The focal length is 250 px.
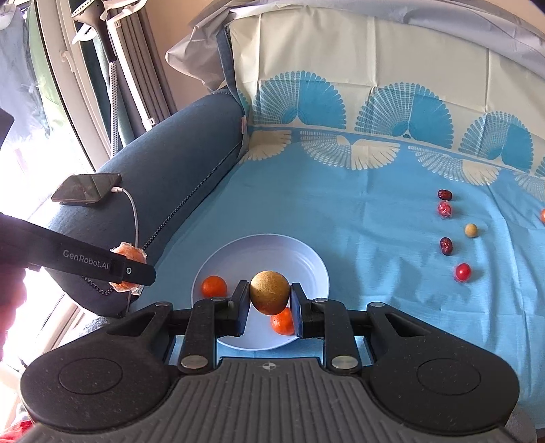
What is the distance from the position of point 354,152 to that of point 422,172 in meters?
0.179

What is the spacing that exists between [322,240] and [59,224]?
450 millimetres

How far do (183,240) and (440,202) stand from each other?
48.7cm

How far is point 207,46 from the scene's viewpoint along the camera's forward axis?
0.612m

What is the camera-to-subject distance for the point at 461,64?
39.7 centimetres

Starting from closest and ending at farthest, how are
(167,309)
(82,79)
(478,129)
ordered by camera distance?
(167,309), (478,129), (82,79)

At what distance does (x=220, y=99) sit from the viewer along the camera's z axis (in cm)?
65.0

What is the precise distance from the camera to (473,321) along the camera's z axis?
257 mm

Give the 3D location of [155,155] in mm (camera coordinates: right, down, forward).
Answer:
(-230, -146, 455)

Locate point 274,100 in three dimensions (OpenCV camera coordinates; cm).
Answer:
(1.0, -35.2, 63.7)

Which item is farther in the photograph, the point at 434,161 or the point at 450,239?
the point at 434,161

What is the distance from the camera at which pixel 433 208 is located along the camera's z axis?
42.8 cm

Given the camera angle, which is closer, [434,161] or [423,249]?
[423,249]

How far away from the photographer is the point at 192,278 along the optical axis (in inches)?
15.39

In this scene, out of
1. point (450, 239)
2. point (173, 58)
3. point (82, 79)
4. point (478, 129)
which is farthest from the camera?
point (82, 79)

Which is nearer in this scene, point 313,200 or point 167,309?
point 167,309

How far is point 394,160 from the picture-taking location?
0.551 metres

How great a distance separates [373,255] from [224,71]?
644 mm

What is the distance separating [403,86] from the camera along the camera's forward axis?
50.0 centimetres

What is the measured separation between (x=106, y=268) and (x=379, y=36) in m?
0.692

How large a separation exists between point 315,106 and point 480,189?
0.468 m

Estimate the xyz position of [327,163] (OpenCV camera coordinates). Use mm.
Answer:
(135, -156, 586)

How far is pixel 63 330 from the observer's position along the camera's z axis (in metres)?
0.793
